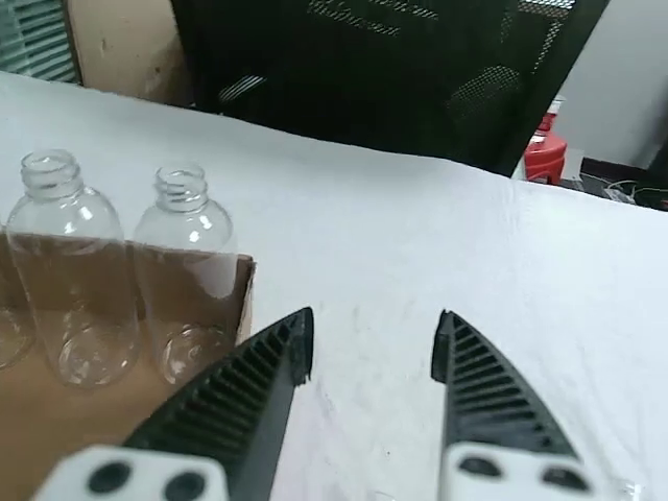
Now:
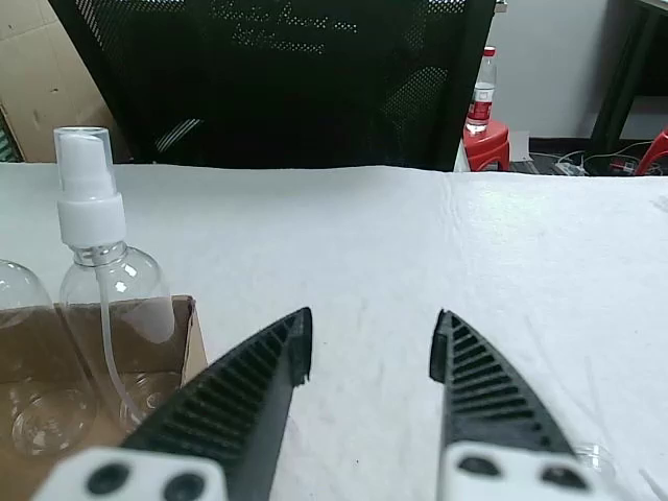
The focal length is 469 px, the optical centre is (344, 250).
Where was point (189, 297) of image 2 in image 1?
[250, 258]
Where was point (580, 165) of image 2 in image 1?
[631, 195]
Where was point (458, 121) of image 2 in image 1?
[531, 128]
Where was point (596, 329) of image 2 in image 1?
[645, 368]
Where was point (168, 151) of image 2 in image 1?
[230, 104]
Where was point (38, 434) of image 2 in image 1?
[82, 364]
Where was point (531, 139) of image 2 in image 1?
[585, 159]
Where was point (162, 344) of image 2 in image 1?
[220, 300]
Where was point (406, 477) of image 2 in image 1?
[434, 478]
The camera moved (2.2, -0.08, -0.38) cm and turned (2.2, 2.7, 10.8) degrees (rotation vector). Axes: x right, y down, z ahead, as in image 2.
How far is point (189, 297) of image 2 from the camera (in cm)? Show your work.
In image 1: (250, 258)
Lens distortion: small
Corrected for the turn = (250, 258) rotated by (-2.2, -2.7, -10.8) degrees = (232, 296)
Shift in x = 232 − 189 = 43 px
Pixels from centre = 232 − 344 = -112 px
Depth = (focal length × move right − pixels from centre × move ahead) / shift = (469 × 2.2 − (-112) × (-0.38)) / 43 = (1031.8 − 42.56) / 43 = 989.24 / 43 = 23.0 cm
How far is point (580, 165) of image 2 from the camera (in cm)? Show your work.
In image 1: (631, 195)
Lens distortion: small
Corrected for the turn = (631, 195) rotated by (-2.2, -2.7, -10.8) degrees = (587, 165)
Shift in x = 587 − 580 = 7 px, too small to triangulate
Depth ≈ 188.3 cm
